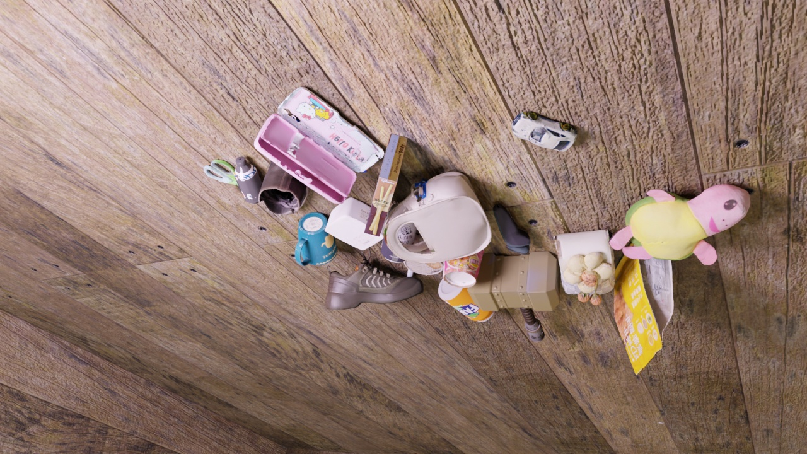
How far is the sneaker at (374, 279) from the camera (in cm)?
139.4
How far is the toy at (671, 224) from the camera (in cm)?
102.1
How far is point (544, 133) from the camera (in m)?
0.921
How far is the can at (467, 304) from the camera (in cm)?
140.2
